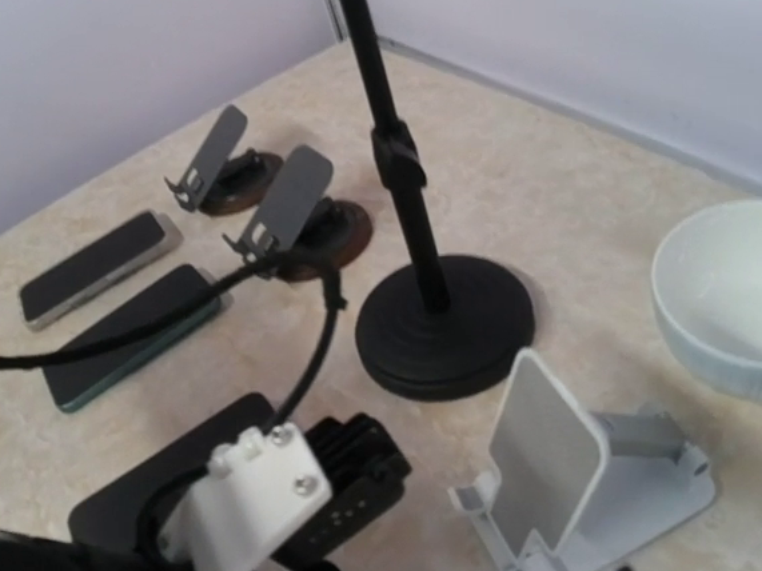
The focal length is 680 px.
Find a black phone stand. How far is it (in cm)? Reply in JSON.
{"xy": [296, 218], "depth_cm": 49.6}
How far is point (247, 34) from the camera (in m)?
0.826
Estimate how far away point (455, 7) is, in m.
0.675
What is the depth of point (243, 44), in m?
0.831
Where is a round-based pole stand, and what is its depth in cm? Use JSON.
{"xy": [447, 355], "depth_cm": 38.8}
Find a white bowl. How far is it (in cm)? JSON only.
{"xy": [711, 262], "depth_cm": 34.8}
